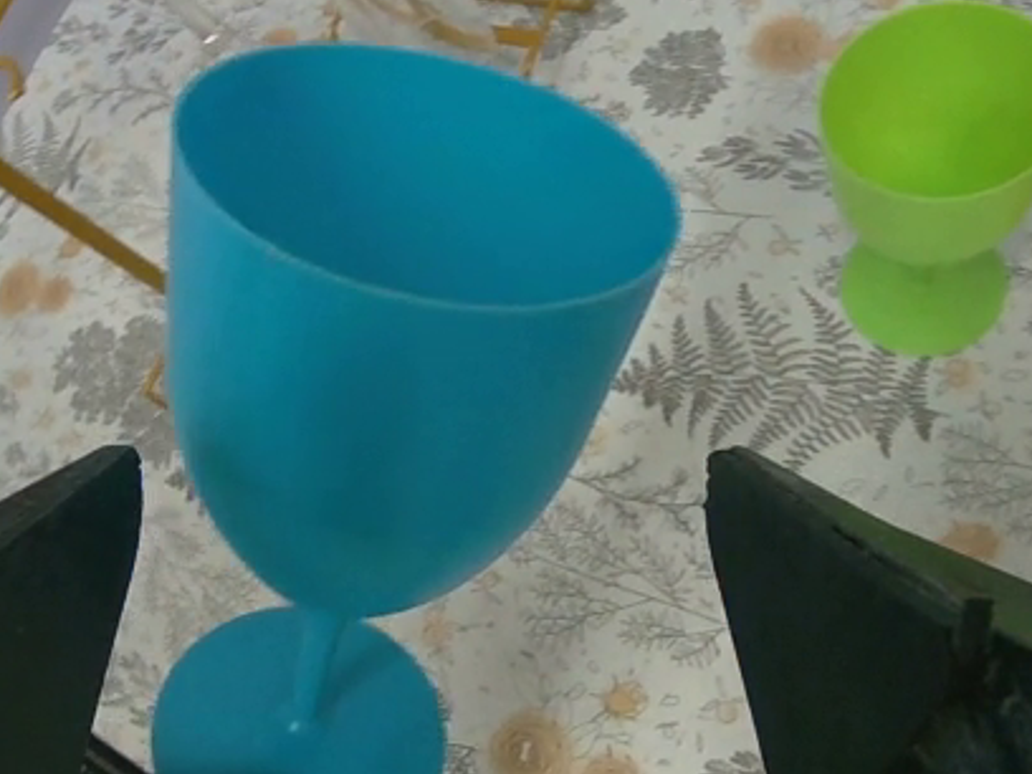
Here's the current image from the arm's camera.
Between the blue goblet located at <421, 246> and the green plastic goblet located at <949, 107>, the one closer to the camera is the blue goblet.
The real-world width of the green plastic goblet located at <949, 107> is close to 3.0 inches.
